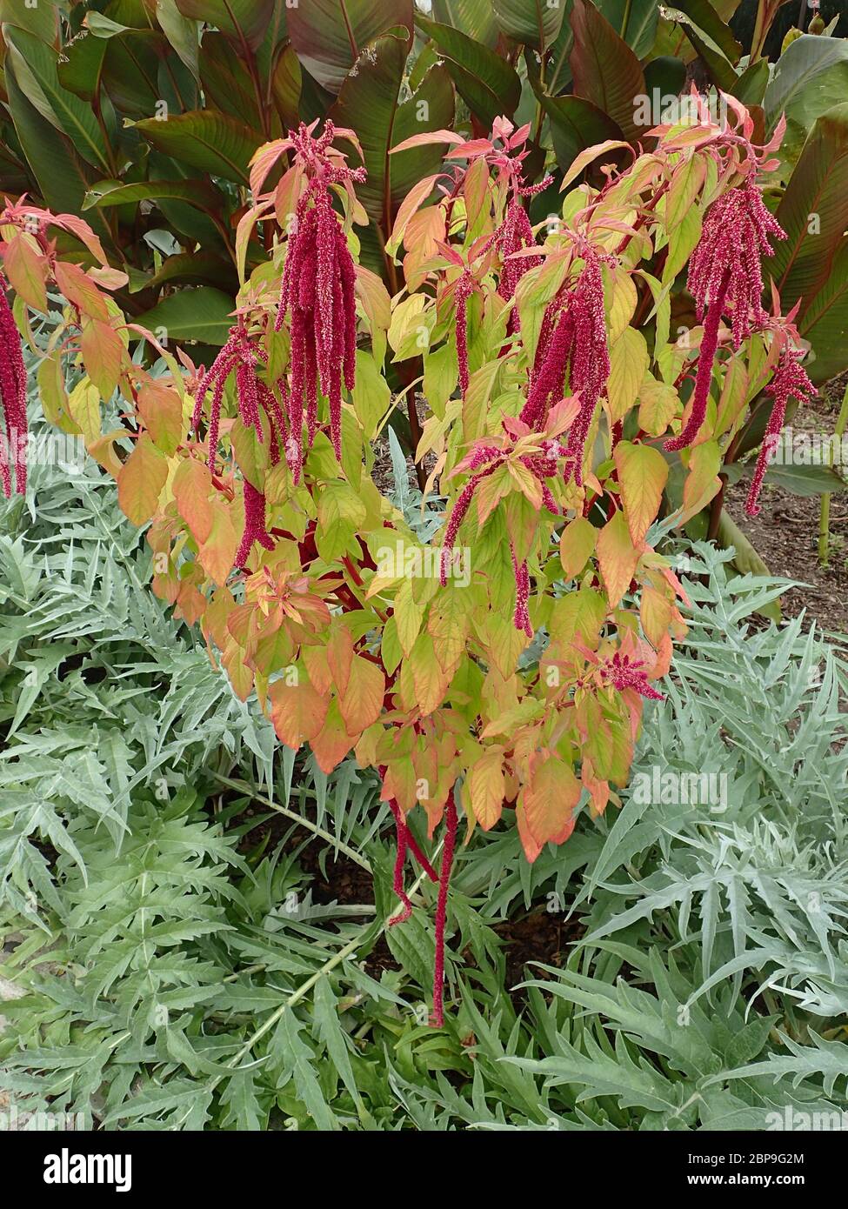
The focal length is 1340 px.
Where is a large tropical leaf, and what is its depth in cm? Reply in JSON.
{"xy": [392, 126], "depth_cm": 234.8}
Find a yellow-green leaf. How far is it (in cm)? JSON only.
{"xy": [640, 485], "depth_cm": 119.8}
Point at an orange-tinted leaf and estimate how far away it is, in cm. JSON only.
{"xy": [550, 798], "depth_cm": 136.4}
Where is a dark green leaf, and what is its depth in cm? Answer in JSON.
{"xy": [204, 142], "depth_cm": 243.2}
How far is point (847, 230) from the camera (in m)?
2.384
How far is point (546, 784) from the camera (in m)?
1.364
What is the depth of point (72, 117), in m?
2.719
